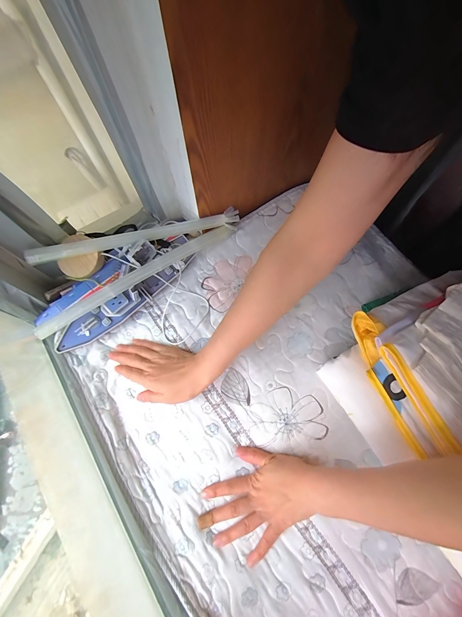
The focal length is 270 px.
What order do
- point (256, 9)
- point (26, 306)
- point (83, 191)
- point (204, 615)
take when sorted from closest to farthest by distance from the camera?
1. point (256, 9)
2. point (204, 615)
3. point (26, 306)
4. point (83, 191)

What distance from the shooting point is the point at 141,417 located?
16.22 inches

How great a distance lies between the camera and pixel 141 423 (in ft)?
1.343

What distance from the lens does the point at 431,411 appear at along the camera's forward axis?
0.938ft

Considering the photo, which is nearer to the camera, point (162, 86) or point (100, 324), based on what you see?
point (162, 86)

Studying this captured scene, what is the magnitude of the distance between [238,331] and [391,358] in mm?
183

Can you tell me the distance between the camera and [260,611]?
335mm

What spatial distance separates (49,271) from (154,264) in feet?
0.611

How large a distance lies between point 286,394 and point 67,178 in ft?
4.648

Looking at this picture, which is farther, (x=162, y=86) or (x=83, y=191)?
(x=83, y=191)

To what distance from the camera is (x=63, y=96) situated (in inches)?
40.69

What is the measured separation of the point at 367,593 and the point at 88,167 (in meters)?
1.702

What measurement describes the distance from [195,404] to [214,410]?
3.0cm

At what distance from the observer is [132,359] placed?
42.0 cm

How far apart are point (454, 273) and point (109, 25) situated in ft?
1.776

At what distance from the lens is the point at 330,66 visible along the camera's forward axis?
352 mm

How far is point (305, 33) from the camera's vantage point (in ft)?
0.992

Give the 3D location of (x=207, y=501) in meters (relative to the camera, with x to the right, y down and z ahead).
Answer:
(-0.034, 0.272, 0.378)

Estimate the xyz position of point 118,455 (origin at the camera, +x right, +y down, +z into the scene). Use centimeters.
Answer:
(-16.0, 20.8, 38.1)

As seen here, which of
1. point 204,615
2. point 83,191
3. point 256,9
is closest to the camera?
point 256,9

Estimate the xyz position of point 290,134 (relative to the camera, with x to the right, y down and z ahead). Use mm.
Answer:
(95, -276, 426)

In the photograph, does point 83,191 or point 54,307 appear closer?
point 54,307

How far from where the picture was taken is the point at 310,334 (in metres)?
0.456
